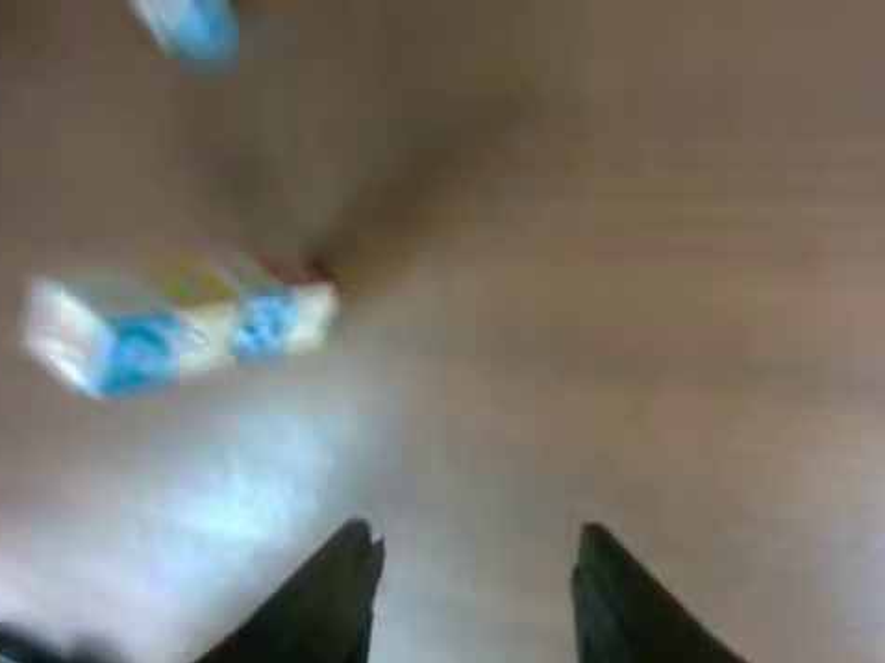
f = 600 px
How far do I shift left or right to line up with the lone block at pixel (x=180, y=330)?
My estimate is 9.8 centimeters left.
